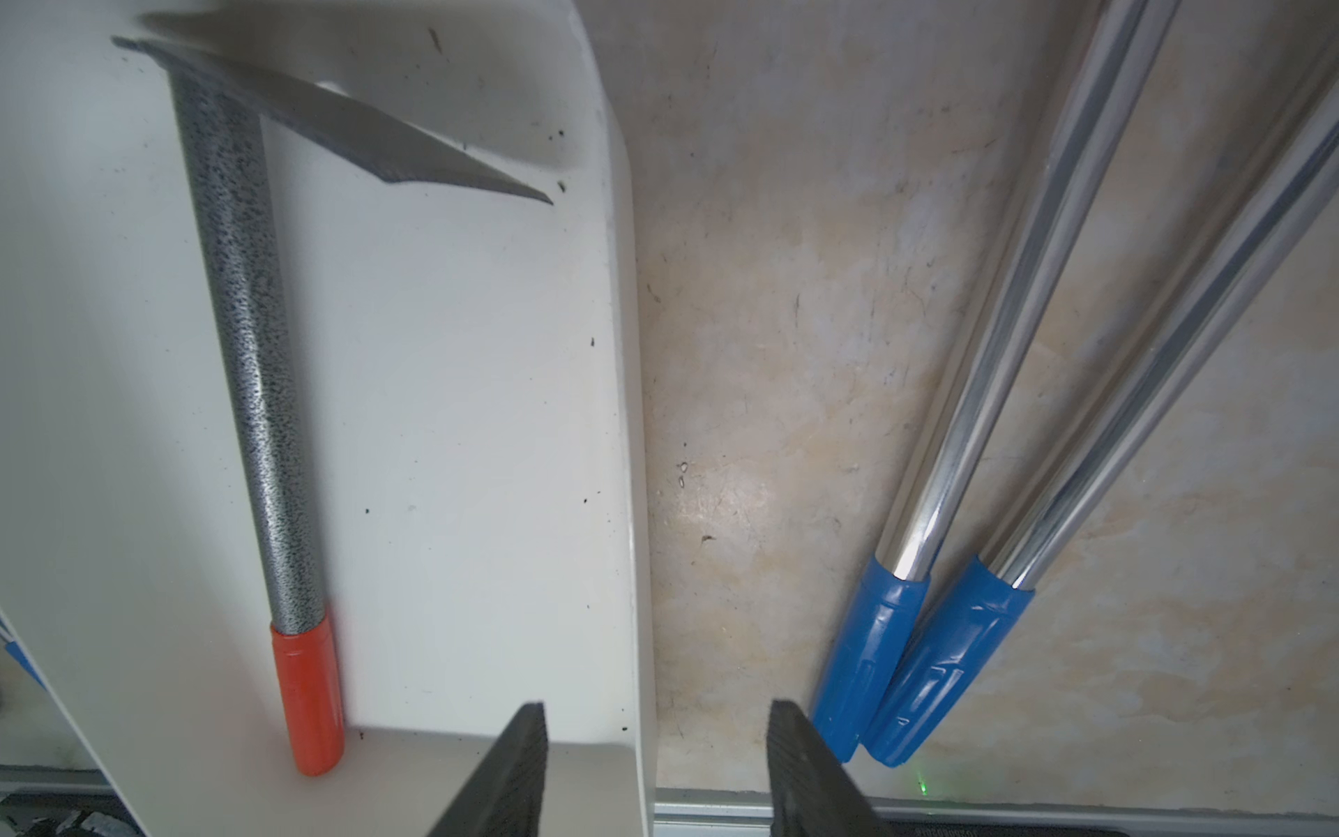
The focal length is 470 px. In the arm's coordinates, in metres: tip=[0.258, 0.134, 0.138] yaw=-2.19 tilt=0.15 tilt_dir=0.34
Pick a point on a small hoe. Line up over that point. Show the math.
Small hoe: pixel (247, 347)
Spot straight below the gripper: (700, 450)
Gap right in the image: about -0.165 m
Gap up in the image: about 0.048 m
Image right, in the arm's axes = (cos(yaw), sin(yaw)) = (cos(-2.19), sin(-2.19)) = (-0.580, -0.814)
Image up, in the arm's axes = (-sin(yaw), cos(yaw)) = (0.814, -0.580)
Move = gap right * image right + gap up * image up = -0.165 * (-0.580, -0.814) + 0.048 * (0.814, -0.580) = (0.135, 0.106) m
Target = tip + move = (0.258, 0.134) + (0.135, 0.106) = (0.393, 0.240) m
Length of the move = sqrt(0.135^2 + 0.106^2) = 0.172 m
Lined up already (within 0.02 m)? 0.172 >= 0.02, so no
